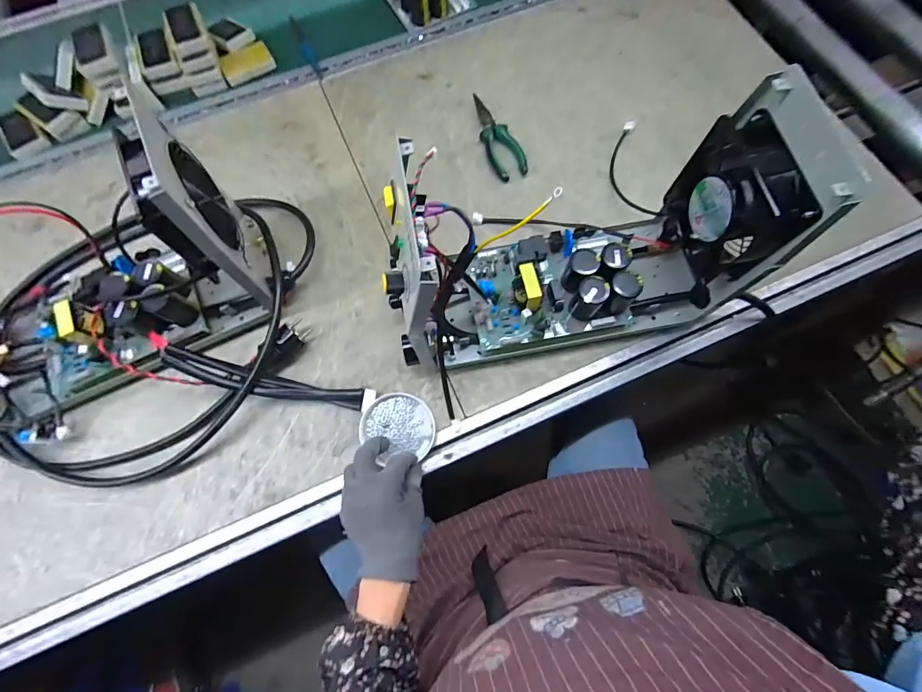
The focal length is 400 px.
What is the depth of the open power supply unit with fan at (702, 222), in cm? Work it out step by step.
Endpoints: (385, 271), (869, 179)
True span: about 52.3 cm
Apparent span = sqrt((869 - 385)^2 + (271 - 179)^2) = 493 px
Distance from the camera = focal length * true span / apparent span = 400 * 52.3 / 493 = 42.4 cm
